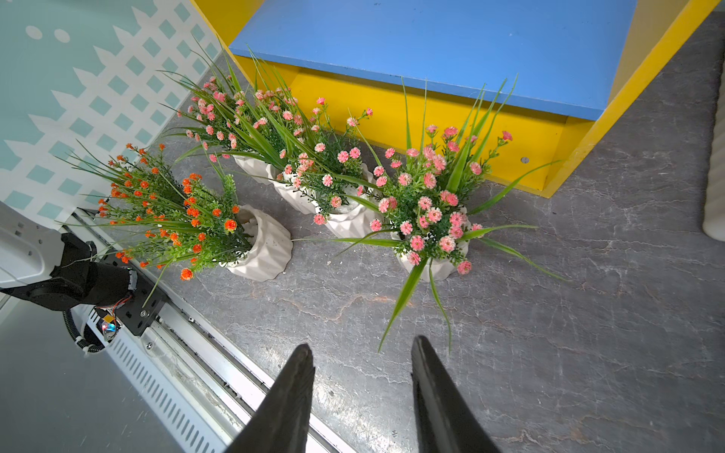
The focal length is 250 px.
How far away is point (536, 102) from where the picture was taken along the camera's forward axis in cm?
23.2

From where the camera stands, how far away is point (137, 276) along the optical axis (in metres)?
0.460

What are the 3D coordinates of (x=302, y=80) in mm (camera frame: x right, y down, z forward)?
(-112, -270, 531)

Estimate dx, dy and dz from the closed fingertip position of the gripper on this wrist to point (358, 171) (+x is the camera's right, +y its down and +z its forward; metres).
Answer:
(0.001, -0.098, 0.172)

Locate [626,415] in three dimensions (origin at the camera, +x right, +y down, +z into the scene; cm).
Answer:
(25.7, 17.4, 24.2)

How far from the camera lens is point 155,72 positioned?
646mm

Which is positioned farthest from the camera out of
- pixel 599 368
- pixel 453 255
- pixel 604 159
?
pixel 604 159

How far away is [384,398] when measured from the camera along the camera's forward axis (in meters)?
0.300

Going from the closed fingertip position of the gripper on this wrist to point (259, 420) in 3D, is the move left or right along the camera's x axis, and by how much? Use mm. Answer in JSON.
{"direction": "left", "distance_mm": 24}

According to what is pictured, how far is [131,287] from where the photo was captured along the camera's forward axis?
442 mm

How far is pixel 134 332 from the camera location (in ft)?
1.367

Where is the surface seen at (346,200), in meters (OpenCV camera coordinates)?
(-0.012, -0.020, 0.296)

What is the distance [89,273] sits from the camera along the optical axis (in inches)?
14.78

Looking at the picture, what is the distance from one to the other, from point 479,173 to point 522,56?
0.140 meters

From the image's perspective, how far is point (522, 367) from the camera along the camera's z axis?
27.6 centimetres

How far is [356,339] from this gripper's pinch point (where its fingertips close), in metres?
0.255

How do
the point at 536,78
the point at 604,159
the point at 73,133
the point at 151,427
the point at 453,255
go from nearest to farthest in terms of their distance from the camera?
the point at 453,255
the point at 536,78
the point at 604,159
the point at 151,427
the point at 73,133

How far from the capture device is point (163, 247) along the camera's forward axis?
27.7 cm

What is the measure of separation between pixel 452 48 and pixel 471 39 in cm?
2.1

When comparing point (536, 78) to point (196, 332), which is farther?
point (196, 332)

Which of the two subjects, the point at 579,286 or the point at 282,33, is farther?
the point at 282,33

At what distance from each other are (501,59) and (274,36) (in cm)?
31.7

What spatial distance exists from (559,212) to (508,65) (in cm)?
18.6

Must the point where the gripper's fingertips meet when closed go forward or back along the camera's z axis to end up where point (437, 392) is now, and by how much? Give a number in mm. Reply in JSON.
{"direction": "back", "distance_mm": 27}

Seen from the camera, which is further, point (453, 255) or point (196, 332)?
point (196, 332)

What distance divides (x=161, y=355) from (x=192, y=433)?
0.401 feet

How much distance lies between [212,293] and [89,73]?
1.800 feet
